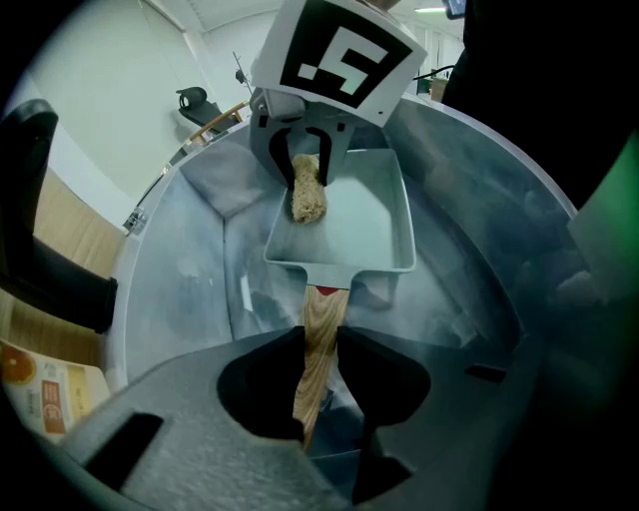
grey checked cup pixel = not in frame
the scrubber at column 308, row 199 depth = 17.4 cm
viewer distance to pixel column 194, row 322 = 11.9 cm
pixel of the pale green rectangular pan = column 364, row 225
